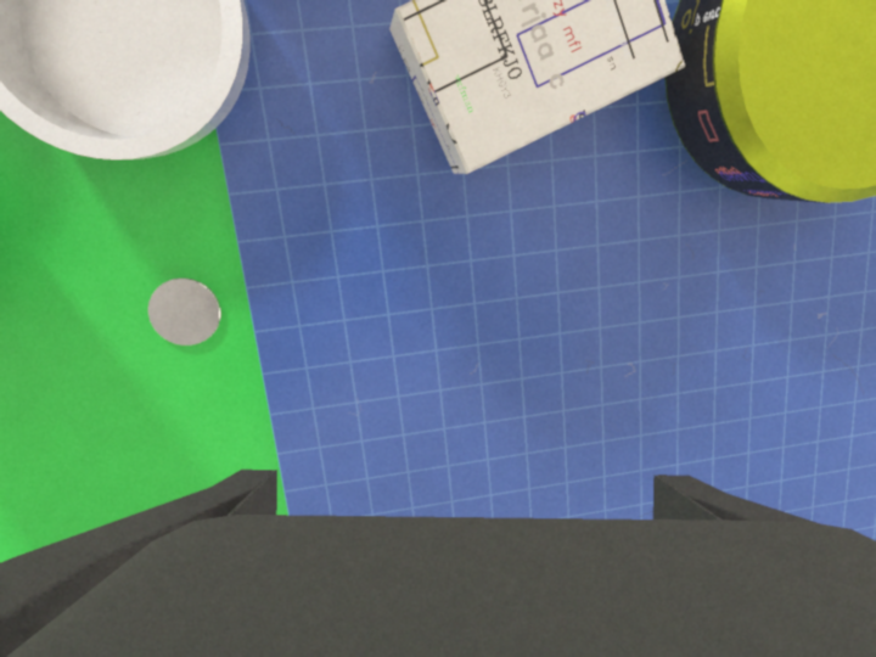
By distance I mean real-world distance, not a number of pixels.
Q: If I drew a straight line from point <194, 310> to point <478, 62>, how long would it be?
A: around 111 mm
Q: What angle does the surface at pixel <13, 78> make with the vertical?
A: around 2 degrees
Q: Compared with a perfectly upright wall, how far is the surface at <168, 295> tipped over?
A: around 90 degrees
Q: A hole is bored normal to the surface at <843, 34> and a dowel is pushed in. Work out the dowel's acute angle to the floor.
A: around 90 degrees
